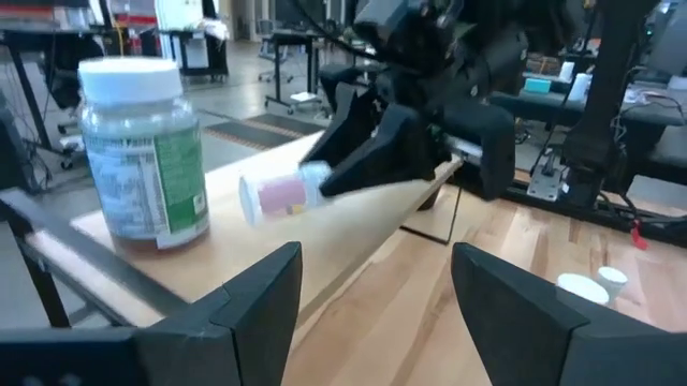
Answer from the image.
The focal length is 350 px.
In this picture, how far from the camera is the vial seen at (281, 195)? Its depth is about 22.8 cm.
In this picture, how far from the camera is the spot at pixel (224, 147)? Its depth is about 311.3 cm.
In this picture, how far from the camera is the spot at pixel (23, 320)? Its depth is about 130.5 cm.
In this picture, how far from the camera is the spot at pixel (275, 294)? Its depth is about 7.8 cm.
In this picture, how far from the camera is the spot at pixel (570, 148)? Its depth is about 57.7 cm.
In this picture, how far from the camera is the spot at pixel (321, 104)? Its depth is about 446.9 cm.
